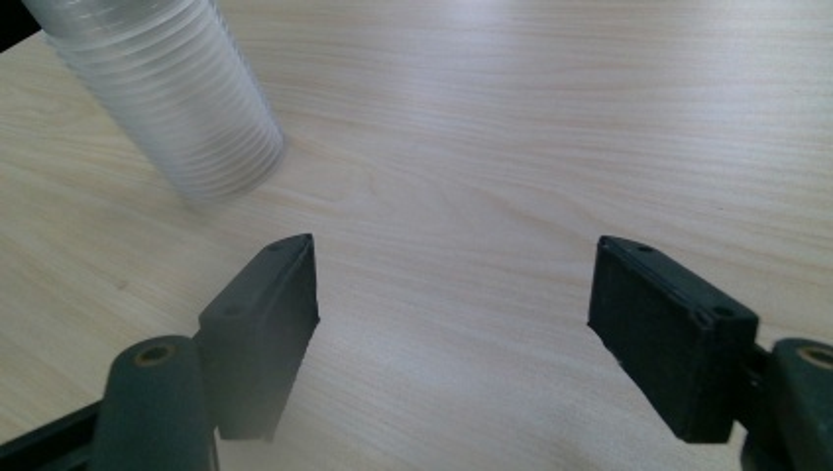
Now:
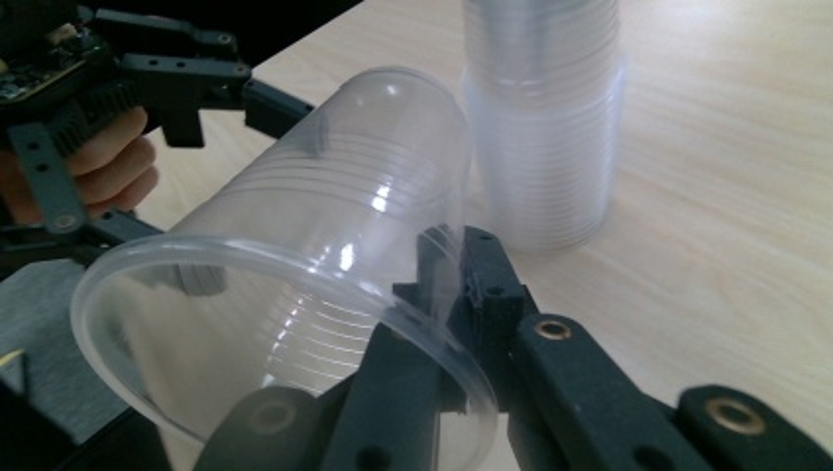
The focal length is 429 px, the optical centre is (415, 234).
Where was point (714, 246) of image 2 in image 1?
[369, 155]
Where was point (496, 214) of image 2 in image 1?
[166, 174]
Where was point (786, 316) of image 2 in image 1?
[417, 194]
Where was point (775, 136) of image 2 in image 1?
[421, 61]
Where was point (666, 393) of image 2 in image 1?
[320, 286]
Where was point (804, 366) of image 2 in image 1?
[426, 227]
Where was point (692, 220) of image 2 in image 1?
[354, 139]
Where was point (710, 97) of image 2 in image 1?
[377, 41]
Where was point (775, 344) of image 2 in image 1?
[407, 218]
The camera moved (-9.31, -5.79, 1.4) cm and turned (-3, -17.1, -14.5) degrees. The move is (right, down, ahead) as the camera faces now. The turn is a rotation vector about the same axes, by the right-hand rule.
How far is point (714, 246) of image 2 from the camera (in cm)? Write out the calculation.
Match in image 1: (369, 155)
Lens distortion: small
Without the rotation = (369, 155) rotated by (3, 17.1, 14.5) degrees = (522, 137)
Parallax in x = 522 - 714 = -192 px
Pixels from centre = 522 - 415 = 107 px
Depth = (focal length × move right - pixels from centre × move ahead) / parallax = (429 × (-9.31) - 107 × 1.4) / (-192) = (-3993.99 - 149.8) / (-192) = -4143.79 / (-192) = 21.6 cm
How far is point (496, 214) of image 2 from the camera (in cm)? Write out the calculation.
Match in image 1: (166, 174)
Lens distortion: small
Without the rotation = (166, 174) rotated by (3, 17.1, 14.5) degrees = (335, 119)
Parallax in x = 335 - 496 = -161 px
Pixels from centre = 335 - 415 = -80 px
Depth = (focal length × move right - pixels from centre × move ahead) / parallax = (429 × (-9.31) - (-80) × 1.4) / (-161) = (-3993.99 - (-112)) / (-161) = -3881.99 / (-161) = 24.1 cm
